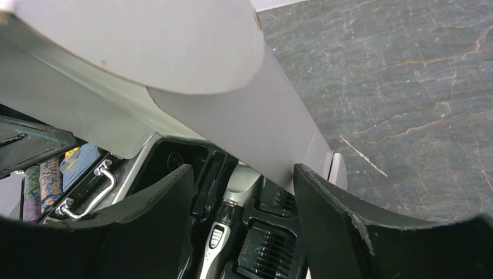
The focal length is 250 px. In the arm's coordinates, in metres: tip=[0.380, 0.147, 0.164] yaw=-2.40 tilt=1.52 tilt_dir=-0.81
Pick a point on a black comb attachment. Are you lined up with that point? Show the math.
Black comb attachment: at (270, 250)
Going straight down, the gripper lands at: (308, 234)
Gap right in the picture ≈ -0.025 m
Gap up in the picture ≈ -0.022 m
Picture right, in the arm's axes = (cos(yaw), sin(yaw)) = (cos(-2.40), sin(-2.40)) = (-0.737, -0.675)
Picture up, in the arm's axes = (-sin(yaw), cos(yaw)) = (0.675, -0.737)
Move = gap right * picture right + gap up * picture up = -0.025 * (-0.737, -0.675) + (-0.022) * (0.675, -0.737) = (0.004, 0.033) m
New position = tip + move = (0.380, 0.147) + (0.004, 0.033) = (0.384, 0.180) m
Distance to move = sqrt(0.004^2 + 0.033^2) = 0.033 m
Lined up (within 0.02 m)? 0.033 >= 0.02, so no
